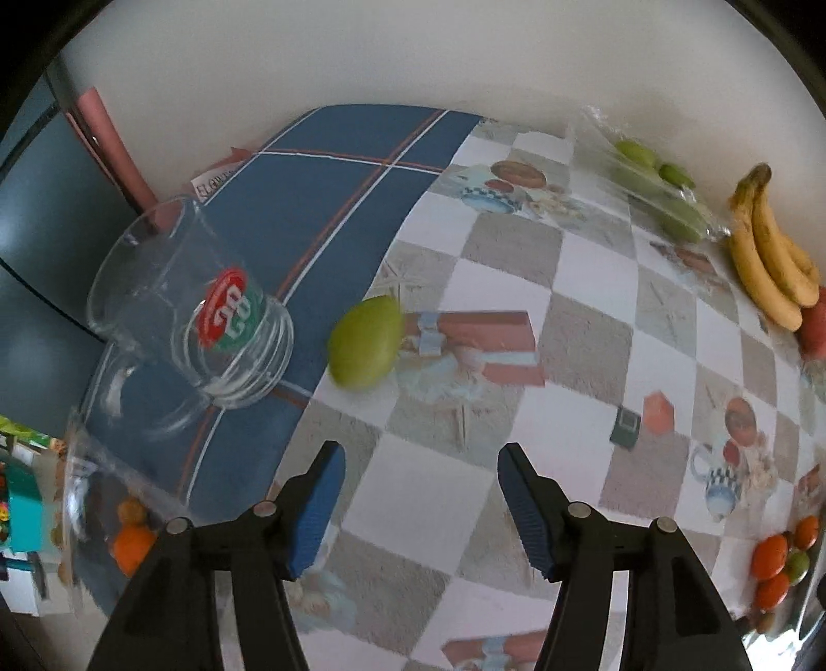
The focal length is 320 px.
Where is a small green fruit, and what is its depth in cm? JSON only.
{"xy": [362, 346], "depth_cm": 17.0}
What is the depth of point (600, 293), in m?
0.198
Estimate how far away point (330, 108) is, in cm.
35.0
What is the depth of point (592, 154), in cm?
21.0
